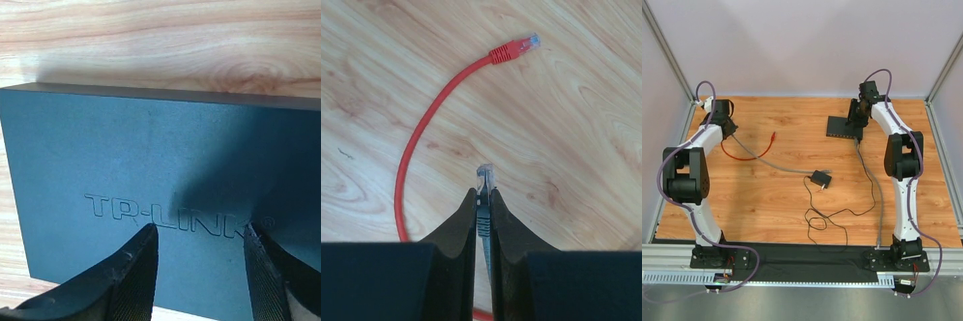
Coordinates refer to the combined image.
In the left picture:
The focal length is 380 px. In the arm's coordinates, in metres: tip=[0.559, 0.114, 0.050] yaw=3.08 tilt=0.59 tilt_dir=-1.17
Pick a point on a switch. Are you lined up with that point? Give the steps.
Switch: at (190, 162)
Going straight down, the gripper lands at: (205, 225)
Error right in the picture ≈ -0.006 m
Error up in the picture ≈ 0.027 m
Picture right, in the arm's axes = (cos(yaw), sin(yaw)) = (cos(3.08), sin(3.08)) = (-0.998, 0.062)
Picture up, in the arm's axes = (-sin(yaw), cos(yaw)) = (-0.062, -0.998)
Move = error right × picture right + error up × picture up = -0.006 × (-0.998, 0.062) + 0.027 × (-0.062, -0.998) = (0.004, -0.027) m
Target = tip + move = (0.559, 0.114) + (0.004, -0.027) = (0.563, 0.087) m
Length of the move = √(0.004² + (-0.027)²) = 0.027 m
Lined up (within 0.02 m)? 0.027 ≥ 0.02, so no
